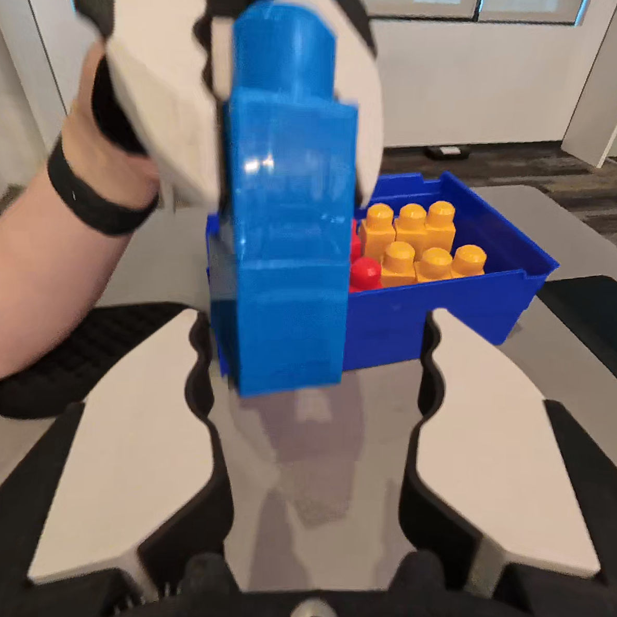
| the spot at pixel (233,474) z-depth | 31 centimetres |
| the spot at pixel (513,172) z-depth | 280 centimetres |
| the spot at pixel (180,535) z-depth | 7 centimetres |
